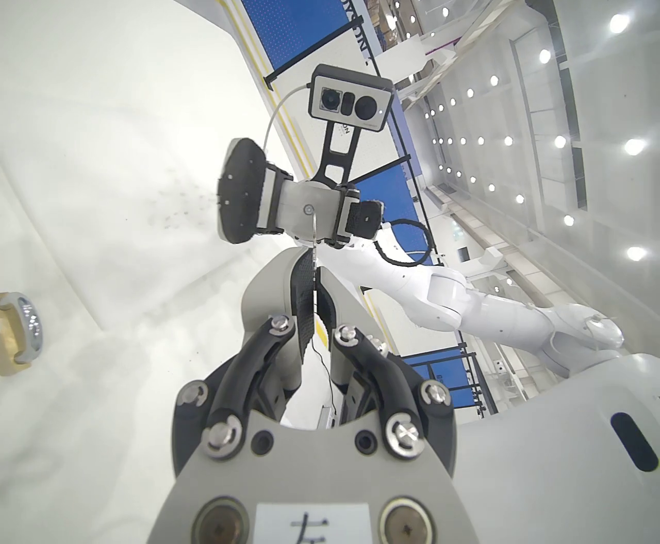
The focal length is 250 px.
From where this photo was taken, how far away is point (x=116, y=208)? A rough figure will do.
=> 22 cm
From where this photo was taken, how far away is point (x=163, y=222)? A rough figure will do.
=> 26 cm
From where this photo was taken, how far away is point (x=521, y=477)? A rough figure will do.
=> 28 cm
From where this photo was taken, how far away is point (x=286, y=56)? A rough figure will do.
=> 228 cm
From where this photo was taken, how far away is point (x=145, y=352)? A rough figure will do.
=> 22 cm
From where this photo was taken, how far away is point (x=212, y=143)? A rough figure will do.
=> 38 cm
